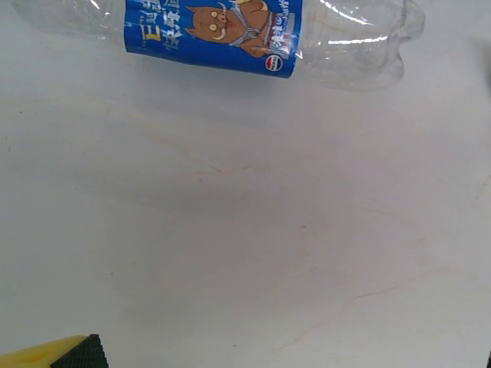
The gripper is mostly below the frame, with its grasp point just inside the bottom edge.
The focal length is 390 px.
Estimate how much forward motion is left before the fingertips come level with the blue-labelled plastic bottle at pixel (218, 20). Around 12.1 cm forward.
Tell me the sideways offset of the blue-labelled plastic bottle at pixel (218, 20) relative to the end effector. That's 3.3 cm left.
